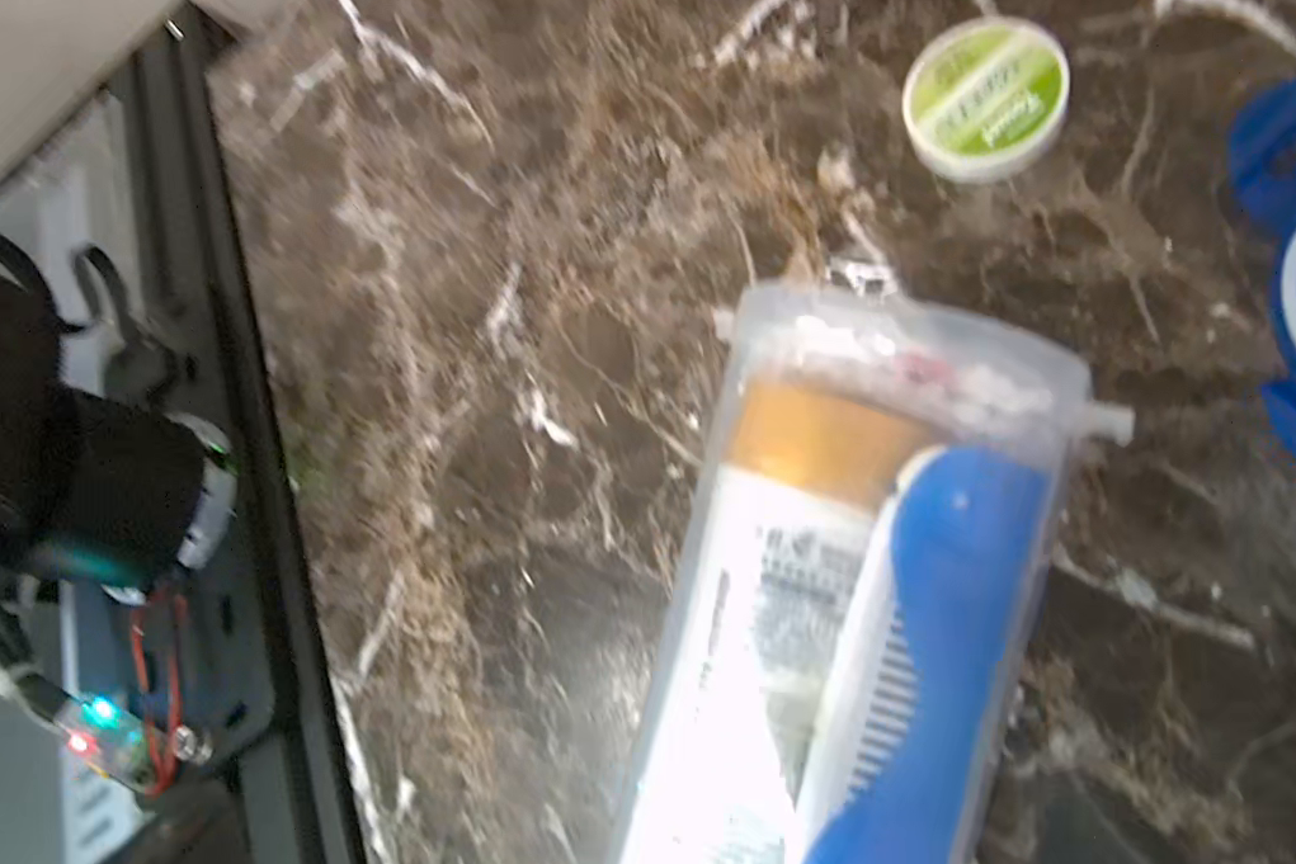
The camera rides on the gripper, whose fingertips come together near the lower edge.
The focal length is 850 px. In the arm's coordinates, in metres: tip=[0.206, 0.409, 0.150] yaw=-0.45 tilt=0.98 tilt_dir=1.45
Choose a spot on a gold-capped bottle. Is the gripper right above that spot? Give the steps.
Gold-capped bottle: at (744, 680)
Spot straight below the gripper: (817, 809)
Gap right in the picture ≈ -0.011 m
Gap up in the picture ≈ 0.021 m
Picture right, in the arm's axes = (cos(yaw), sin(yaw)) = (cos(-0.45), sin(-0.45)) = (0.900, -0.435)
Picture up, in the arm's axes = (-sin(yaw), cos(yaw)) = (0.435, 0.900)
Move = gap right × picture right + gap up × picture up = -0.011 × (0.900, -0.435) + 0.021 × (0.435, 0.900) = (-0.001, 0.024) m
Target = tip + move = (0.206, 0.409) + (-0.001, 0.024) = (0.205, 0.433) m
Length of the move = √((-0.001)² + 0.024²) = 0.024 m
Lined up (within 0.02 m)? 0.024 ≥ 0.02, so no
